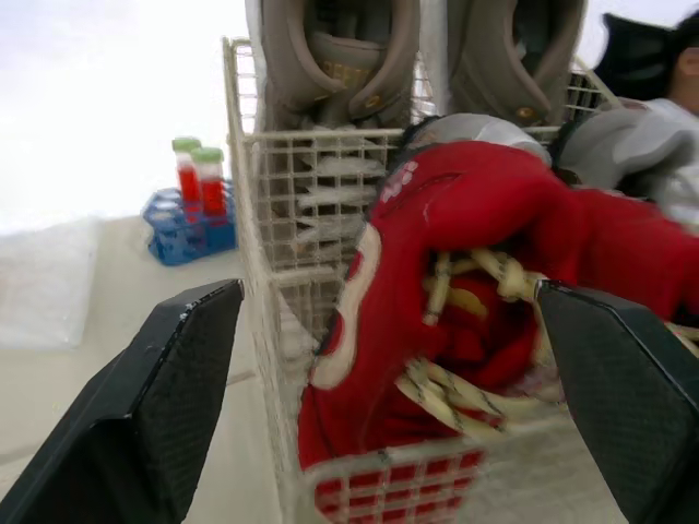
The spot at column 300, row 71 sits twenty centimetres from the camera.
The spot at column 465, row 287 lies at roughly twelve centimetres from the camera.
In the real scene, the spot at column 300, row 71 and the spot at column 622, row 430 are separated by nineteen centimetres, point to point.
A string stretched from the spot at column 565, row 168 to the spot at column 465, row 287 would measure sixteen centimetres.
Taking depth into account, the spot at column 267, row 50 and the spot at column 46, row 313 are thirty-five centimetres apart.
